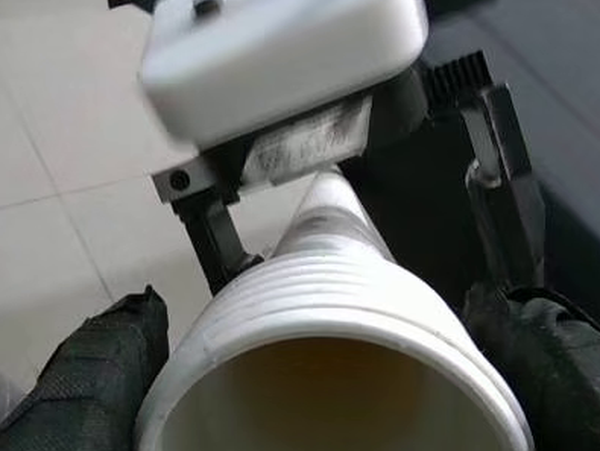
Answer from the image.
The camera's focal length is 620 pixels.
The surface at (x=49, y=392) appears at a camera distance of 6.7 cm.
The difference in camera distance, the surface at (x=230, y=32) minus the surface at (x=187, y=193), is -6.1 cm.
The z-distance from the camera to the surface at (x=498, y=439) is 6.8 cm.
